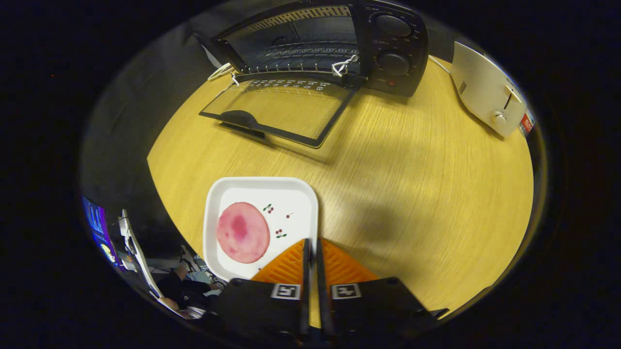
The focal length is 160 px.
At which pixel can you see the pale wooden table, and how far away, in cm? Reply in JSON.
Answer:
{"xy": [413, 169], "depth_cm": 14.8}

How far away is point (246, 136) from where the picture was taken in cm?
21.9

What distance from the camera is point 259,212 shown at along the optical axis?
0.550 ft

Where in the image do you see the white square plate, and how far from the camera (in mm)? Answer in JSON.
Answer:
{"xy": [218, 194], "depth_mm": 184}

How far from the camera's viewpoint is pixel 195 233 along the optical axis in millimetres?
189

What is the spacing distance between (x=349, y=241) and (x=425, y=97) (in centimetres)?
25.4

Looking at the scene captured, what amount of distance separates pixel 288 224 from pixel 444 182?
180 millimetres

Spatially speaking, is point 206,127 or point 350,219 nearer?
point 350,219

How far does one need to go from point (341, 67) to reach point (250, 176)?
0.627ft

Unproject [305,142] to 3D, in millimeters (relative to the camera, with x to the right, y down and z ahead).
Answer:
(-8, -38, 134)

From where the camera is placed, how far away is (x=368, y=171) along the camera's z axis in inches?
6.37

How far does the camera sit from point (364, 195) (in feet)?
0.513

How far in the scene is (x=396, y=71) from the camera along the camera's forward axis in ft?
0.378

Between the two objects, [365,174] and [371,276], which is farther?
[365,174]

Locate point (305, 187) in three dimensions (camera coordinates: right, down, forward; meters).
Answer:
(-0.009, 0.008, 0.161)

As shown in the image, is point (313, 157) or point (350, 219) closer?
point (350, 219)

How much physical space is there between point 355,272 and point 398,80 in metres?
0.226

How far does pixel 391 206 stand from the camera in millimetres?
146

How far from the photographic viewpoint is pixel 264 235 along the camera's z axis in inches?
6.19
